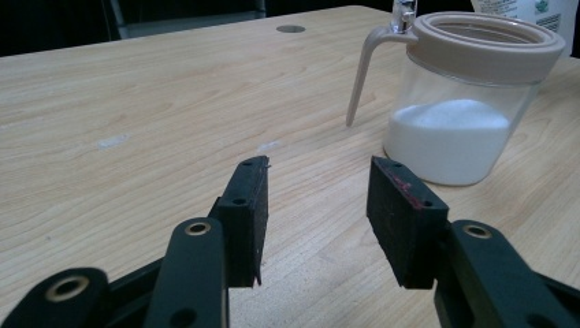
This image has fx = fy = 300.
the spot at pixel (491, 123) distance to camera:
173 millimetres
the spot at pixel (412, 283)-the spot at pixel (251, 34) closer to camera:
the spot at pixel (412, 283)
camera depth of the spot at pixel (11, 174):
204 millimetres
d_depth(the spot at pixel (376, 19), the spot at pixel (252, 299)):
420 millimetres
